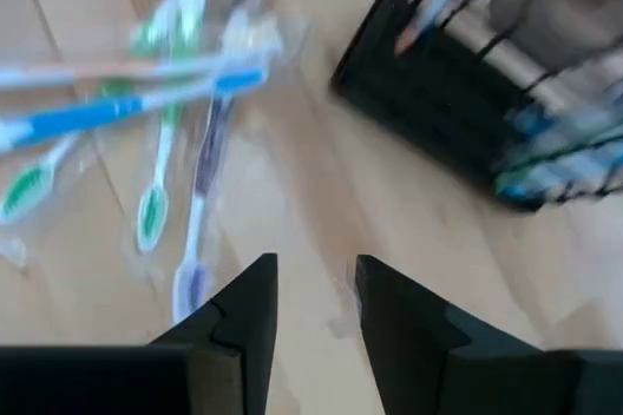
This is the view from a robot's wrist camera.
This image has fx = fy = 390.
Quick one: in the hand's frame, is the brushes at pixel (158, 168) up or down from the tool line, and how far (millimeters)?
up 4mm

side-to-side offset of the brushes at pixel (158, 168) from fingertips
(Unit: millimeters)
left 74mm

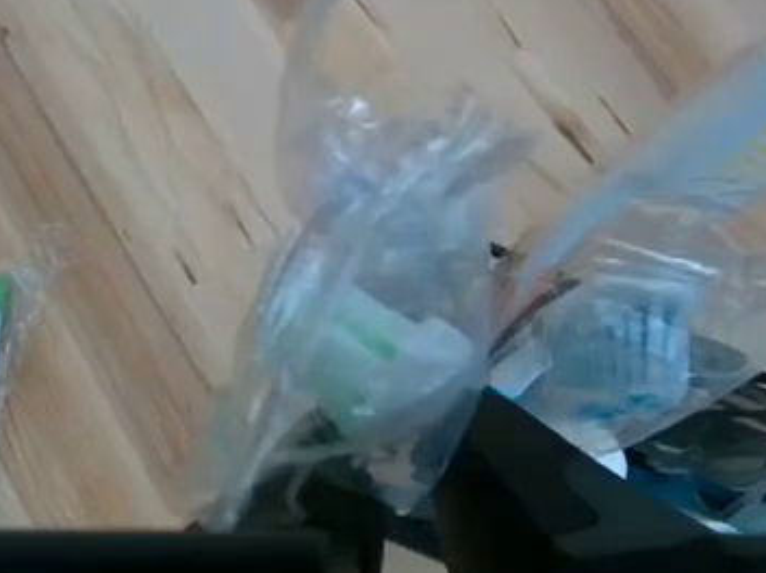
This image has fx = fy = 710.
Quick one: in the hand's frame, is the wrapped toothbrush at pixel (374, 344) up or down from the tool line, and how far (millimeters)?
up 18mm

side-to-side offset of the wrapped toothbrush at pixel (374, 344) from fingertips
(Unit: millimeters)
left 7mm

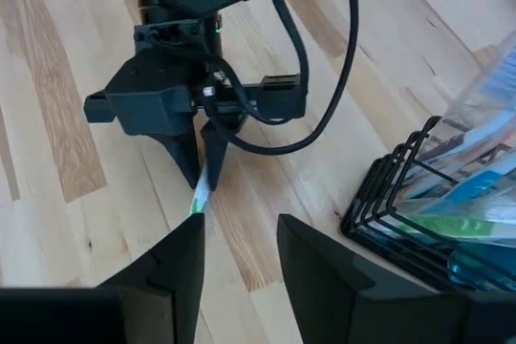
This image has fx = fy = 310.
side-to-side offset of the holder at pixel (423, 210) from fingertips
(Unit: millimeters)
right 117mm

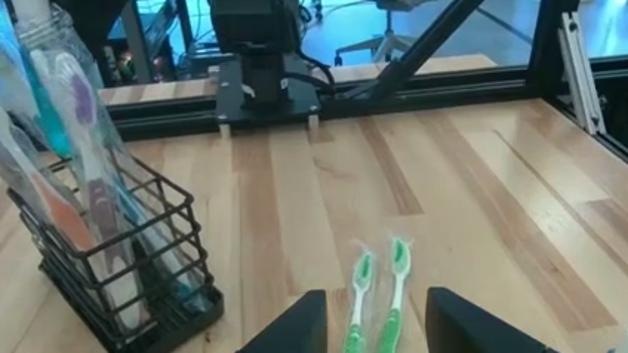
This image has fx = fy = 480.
side-to-side offset of the green toothbrushes at pixel (385, 344) from fingertips
(Unit: millimeters)
right 20mm

